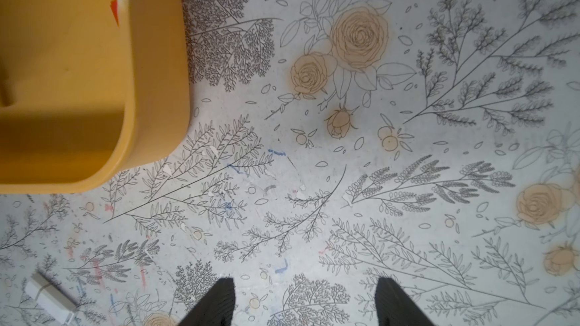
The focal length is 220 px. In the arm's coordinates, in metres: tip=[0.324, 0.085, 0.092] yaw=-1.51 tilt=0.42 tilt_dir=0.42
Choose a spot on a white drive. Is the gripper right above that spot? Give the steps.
White drive: at (50, 298)
Spot straight below the gripper: (322, 224)
Error right in the image ≈ -0.257 m
Error up in the image ≈ -0.082 m
Image right, in the arm's axes = (cos(yaw), sin(yaw)) = (cos(-1.51), sin(-1.51)) = (0.061, -0.998)
Image up, in the arm's axes = (-sin(yaw), cos(yaw)) = (0.998, 0.061)
Move = error right × image right + error up × image up = -0.257 × (0.061, -0.998) + (-0.082) × (0.998, 0.061) = (-0.098, 0.251) m
Target = tip + move = (0.324, 0.085) + (-0.098, 0.251) = (0.226, 0.336) m
Distance to move = √((-0.098)² + 0.251²) = 0.269 m
Lined up (within 0.02 m)? 0.269 ≥ 0.02, so no
